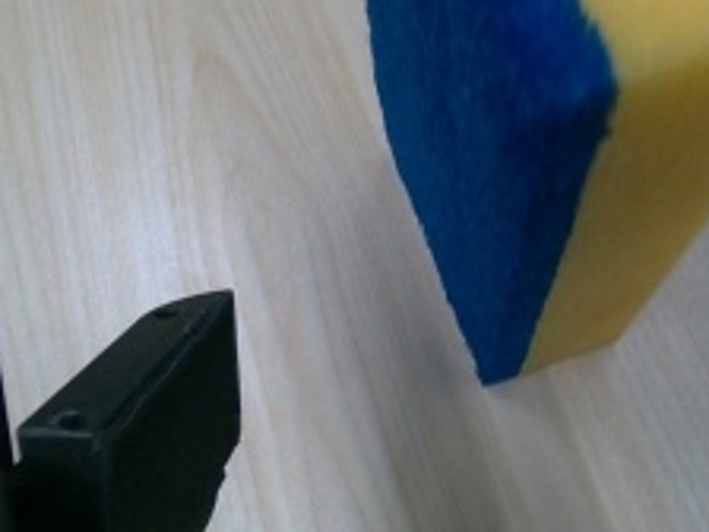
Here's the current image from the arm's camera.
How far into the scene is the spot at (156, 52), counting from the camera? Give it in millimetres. 204 millimetres
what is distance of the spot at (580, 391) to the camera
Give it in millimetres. 152 millimetres
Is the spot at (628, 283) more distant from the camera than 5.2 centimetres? Yep
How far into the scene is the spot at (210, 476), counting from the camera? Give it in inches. 3.5 inches
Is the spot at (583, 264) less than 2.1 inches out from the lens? Nope
